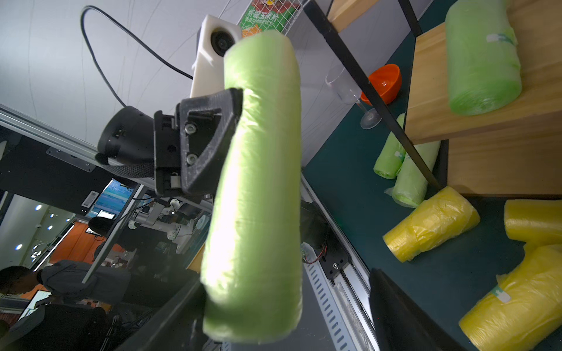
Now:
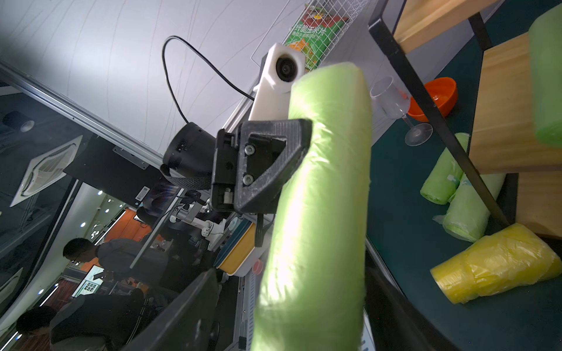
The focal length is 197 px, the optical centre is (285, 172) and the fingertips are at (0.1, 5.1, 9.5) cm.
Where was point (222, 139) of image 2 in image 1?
[161, 121]
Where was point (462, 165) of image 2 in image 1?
[401, 140]
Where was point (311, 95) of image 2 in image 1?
[240, 64]
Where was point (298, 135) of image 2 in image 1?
[230, 104]
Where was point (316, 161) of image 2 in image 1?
[247, 125]
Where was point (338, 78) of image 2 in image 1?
[264, 46]
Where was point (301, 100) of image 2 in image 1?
[232, 70]
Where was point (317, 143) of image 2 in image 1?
[246, 108]
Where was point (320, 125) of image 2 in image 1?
[249, 91]
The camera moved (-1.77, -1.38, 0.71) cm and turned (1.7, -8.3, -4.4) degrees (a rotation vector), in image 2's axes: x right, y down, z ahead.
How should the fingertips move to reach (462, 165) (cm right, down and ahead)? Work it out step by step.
Same point in image 1: (401, 140)
Lens distortion: small, but non-square pixels can throw off triangulation
Depth: about 22.1 cm
Right of the camera = (x - centre x) * depth / focal length = (462 - 285) * 22.1 / 197 = 19.9 cm
Down from the camera = (y - centre y) * depth / focal length = (165 - 172) * 22.1 / 197 = -0.8 cm
Offset = (right, down, depth) - fingertips = (19.9, -0.8, 22.1) - (0.1, 5.1, 9.5) = (19.8, -5.9, 12.6) cm
Between the fingers? no
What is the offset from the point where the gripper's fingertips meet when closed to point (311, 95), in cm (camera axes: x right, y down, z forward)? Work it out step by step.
Same point in image 1: (240, 64)
Lens distortion: small
Corrected for the turn = (240, 64) rotated by (-1.7, 8.3, 4.4) degrees = (278, 71)
Disparity in x = 278 - 311 = -33 px
Pixels from centre = 278 - 285 = -7 px
Depth = (focal length * move right - pixels from centre * move ahead) / disparity = (197 * (-1.77) - (-7) * 0.71) / (-33) = (-348.69 - (-4.97)) / (-33) = -343.72 / (-33) = 10.4 cm
Right of the camera: about 1.4 cm
Down from the camera: about -3.8 cm
Offset = (right, down, depth) - fingertips = (1.4, -3.8, 10.4) - (0.1, 5.1, 9.5) = (1.3, -8.9, 0.9) cm
Between the fingers? no
